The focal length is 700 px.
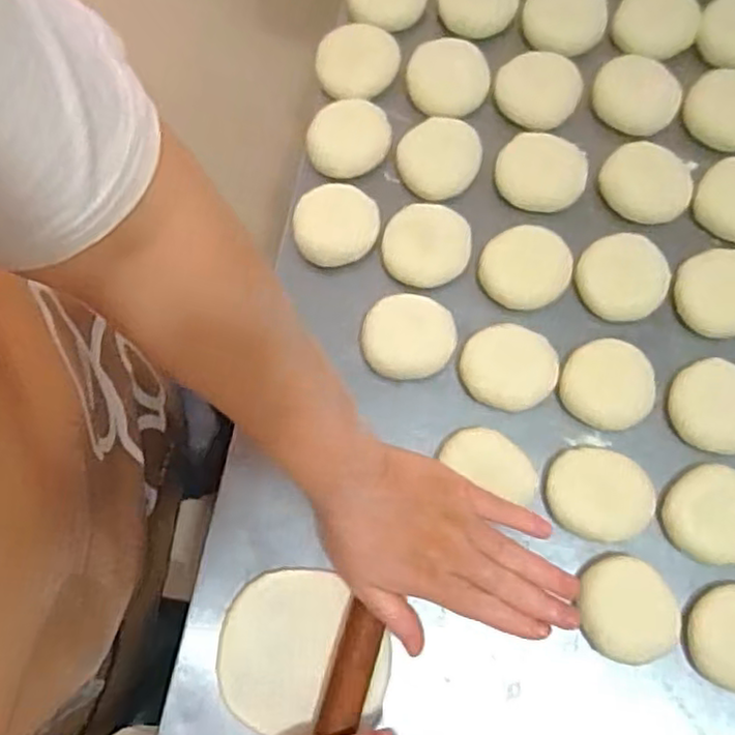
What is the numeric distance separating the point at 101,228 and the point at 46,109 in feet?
0.179

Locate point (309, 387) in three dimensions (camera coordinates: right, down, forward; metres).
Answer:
(-0.032, 0.011, 0.389)

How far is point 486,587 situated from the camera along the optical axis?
0.434 metres

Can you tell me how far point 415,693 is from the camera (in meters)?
0.473

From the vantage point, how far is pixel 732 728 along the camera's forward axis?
465mm

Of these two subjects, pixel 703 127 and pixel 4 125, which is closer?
pixel 4 125

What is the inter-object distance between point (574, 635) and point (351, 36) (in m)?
0.500

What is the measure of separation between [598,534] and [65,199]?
1.302 ft

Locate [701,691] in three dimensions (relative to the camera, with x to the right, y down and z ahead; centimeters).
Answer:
(22.6, 21.9, 47.2)

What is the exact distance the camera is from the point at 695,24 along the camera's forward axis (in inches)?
23.75

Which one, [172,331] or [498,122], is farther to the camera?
[498,122]

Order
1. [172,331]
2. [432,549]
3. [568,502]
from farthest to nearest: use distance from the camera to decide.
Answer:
[568,502] → [432,549] → [172,331]

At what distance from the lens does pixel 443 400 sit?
1.745 ft

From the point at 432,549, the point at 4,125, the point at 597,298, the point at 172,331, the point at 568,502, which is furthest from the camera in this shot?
the point at 597,298

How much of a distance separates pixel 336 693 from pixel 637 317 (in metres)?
0.348

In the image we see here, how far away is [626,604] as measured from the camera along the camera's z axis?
0.468 meters

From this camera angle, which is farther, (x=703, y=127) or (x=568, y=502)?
(x=703, y=127)

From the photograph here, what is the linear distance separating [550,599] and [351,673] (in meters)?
0.136

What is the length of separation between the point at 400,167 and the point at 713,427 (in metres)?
0.311

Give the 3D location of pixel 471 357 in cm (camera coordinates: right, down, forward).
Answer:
(7.8, -0.7, 52.4)

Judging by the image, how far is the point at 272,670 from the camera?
47.5 centimetres

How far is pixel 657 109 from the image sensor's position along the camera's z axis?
0.579 meters

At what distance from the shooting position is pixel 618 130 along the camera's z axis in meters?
0.589
